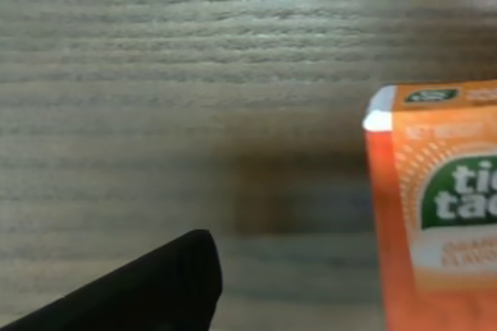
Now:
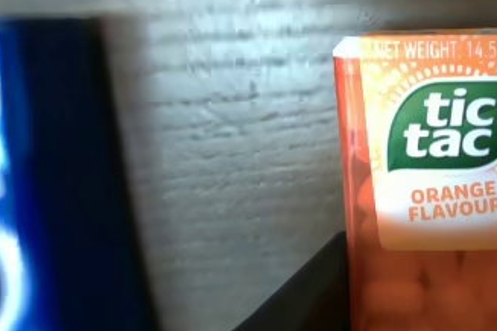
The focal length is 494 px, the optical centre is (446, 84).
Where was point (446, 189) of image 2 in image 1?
moved
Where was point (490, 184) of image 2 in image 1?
moved
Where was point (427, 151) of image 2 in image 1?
moved
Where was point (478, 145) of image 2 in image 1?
moved
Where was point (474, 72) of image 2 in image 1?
moved
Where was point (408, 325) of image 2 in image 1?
moved
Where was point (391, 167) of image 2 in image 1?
moved
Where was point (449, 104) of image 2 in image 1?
moved
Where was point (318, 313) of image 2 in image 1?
on the gripper
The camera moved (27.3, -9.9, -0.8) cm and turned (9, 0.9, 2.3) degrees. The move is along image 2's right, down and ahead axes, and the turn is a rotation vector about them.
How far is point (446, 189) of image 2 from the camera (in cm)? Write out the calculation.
Match in image 1: it moved, so can't triangulate
Estimated depth: about 7.6 cm
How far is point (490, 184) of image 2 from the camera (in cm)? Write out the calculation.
Match in image 1: it moved, so can't triangulate
Estimated depth: about 7.7 cm
